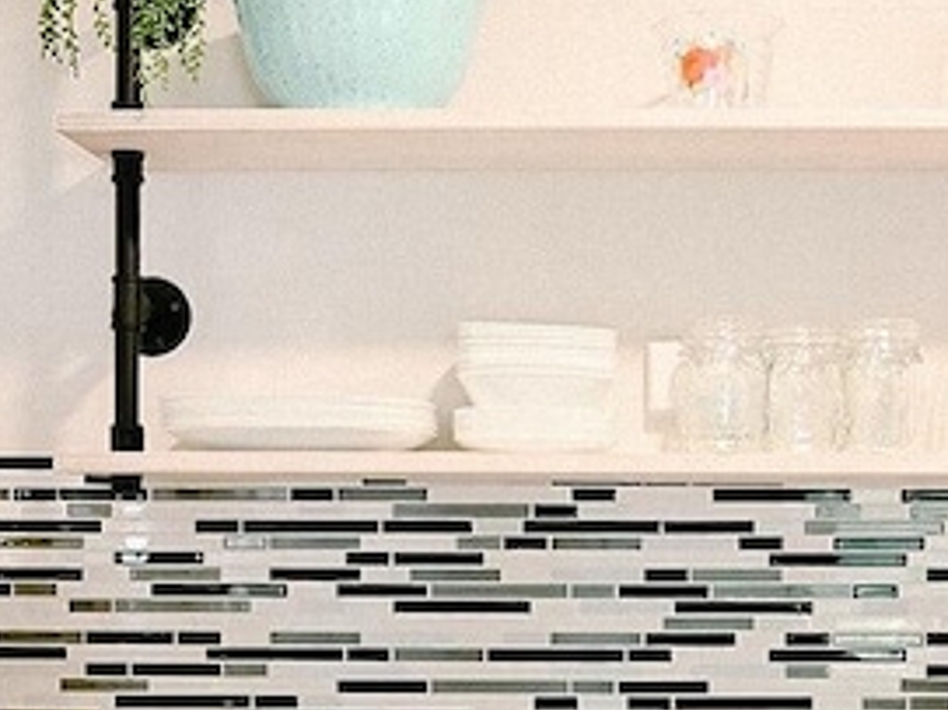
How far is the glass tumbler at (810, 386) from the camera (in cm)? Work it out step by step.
Edges: (805, 328), (805, 460)
True size ≈ 13.2 cm
Apparent size = 460 − 328 = 132 px
Focal length ≈ 2360 px
Distance from the camera = focal length × true size / apparent size = 2360 × 13.2 / 132 = 236.0 cm
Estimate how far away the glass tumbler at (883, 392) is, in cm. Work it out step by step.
Edges: (884, 323), (875, 462)
True size ≈ 13.9 cm
Apparent size = √((884 − 875)² + (462 − 323)²) = 139 px
Distance from the camera = focal length × true size / apparent size = 2360 × 13.9 / 139 = 236.0 cm
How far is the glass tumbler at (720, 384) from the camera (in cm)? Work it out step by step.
Edges: (718, 323), (718, 460)
True size ≈ 13.8 cm
Apparent size = 460 − 323 = 137 px
Distance from the camera = focal length × true size / apparent size = 2360 × 13.8 / 137 = 237.7 cm
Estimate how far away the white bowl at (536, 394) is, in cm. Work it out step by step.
Edges: (458, 391), (616, 391)
True size ≈ 15.8 cm
Apparent size = 616 − 458 = 158 px
Distance from the camera = focal length × true size / apparent size = 2360 × 15.8 / 158 = 236.0 cm
